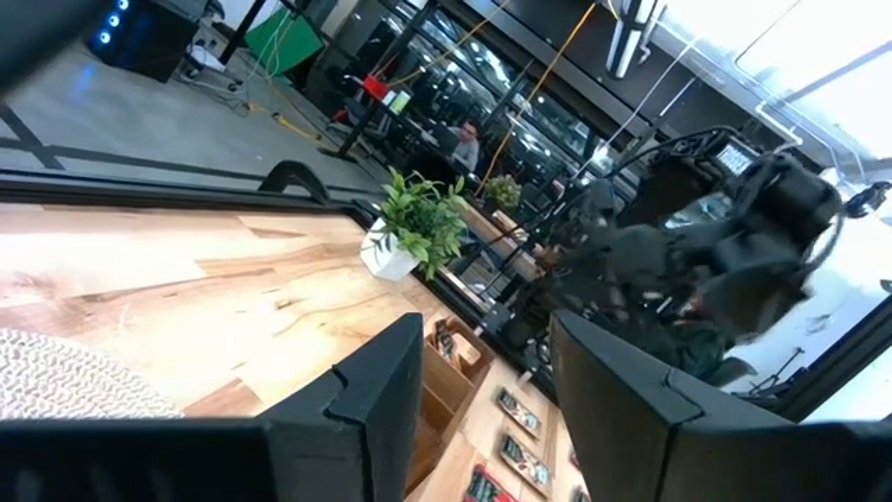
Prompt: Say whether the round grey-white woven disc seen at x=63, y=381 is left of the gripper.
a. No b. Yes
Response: b. Yes

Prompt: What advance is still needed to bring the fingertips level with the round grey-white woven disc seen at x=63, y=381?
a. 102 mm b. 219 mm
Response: a. 102 mm

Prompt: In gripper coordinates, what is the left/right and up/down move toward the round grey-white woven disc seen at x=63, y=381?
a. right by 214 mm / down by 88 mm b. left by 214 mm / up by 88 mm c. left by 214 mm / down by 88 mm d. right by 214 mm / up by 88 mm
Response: c. left by 214 mm / down by 88 mm

